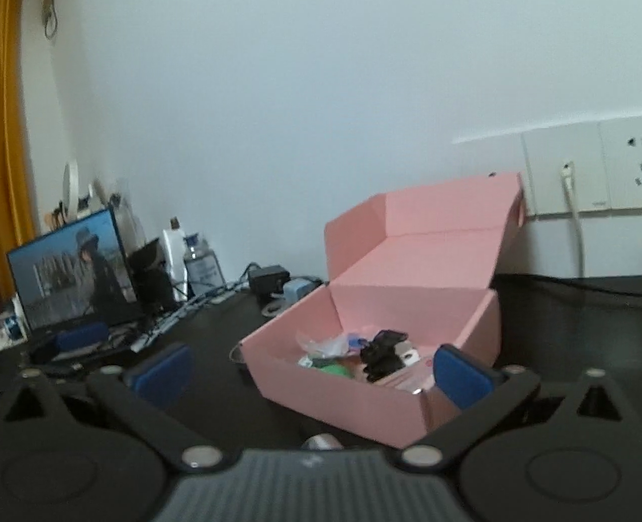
The open pink box at 357,399 is at a depth of 22 cm.
The spot at pixel 69,22 sits 99 cm from the camera.
In camera coordinates, the spot at pixel 514,352 has a depth of 27 cm.
The distance from the camera to the spot at pixel 592,326 is 25 cm.
The segment joining the spot at pixel 69,22 and the open pink box at 357,399 has a length of 163 cm.
Of the spot at pixel 326,130 and the spot at pixel 350,33, the camera is farther from the spot at pixel 326,130.
Taking depth into account, the spot at pixel 559,35 and the spot at pixel 326,130 are 33 cm apart.
